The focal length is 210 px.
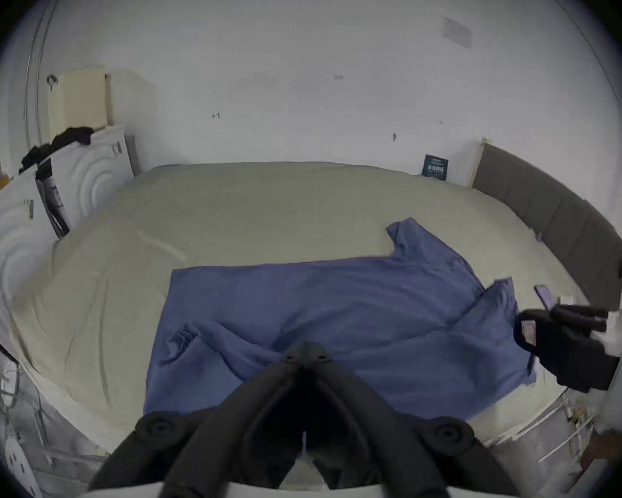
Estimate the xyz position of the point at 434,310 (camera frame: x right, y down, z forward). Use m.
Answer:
(0.213, 0.103, 0.309)

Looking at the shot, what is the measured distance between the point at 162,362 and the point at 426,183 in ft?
3.706

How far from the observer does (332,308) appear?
0.994 feet

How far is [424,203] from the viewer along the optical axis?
26.91 inches

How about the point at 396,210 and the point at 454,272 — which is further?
the point at 396,210

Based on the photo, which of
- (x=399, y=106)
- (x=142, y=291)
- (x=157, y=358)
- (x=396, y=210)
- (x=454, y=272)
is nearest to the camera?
(x=157, y=358)

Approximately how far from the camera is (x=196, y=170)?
87.3cm

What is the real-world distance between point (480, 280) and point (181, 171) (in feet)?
4.038

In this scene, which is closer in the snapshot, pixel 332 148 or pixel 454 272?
pixel 454 272

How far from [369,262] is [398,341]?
6.62 inches

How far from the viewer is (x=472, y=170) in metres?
1.029

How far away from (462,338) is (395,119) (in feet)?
3.623

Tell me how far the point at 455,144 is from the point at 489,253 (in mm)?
899

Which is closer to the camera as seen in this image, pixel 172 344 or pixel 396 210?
pixel 172 344

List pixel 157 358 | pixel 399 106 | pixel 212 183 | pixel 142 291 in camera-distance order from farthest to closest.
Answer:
pixel 399 106, pixel 212 183, pixel 142 291, pixel 157 358

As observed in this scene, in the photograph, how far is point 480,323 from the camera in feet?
0.834

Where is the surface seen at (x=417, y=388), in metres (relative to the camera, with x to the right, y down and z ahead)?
(0.136, 0.175, 0.202)

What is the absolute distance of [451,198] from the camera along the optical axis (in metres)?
0.765

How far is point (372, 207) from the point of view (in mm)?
608

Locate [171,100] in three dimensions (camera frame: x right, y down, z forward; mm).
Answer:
(-781, -854, 817)

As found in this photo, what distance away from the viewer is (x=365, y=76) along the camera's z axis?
805 mm

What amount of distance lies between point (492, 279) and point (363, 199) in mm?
453

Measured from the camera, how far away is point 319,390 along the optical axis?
68 millimetres
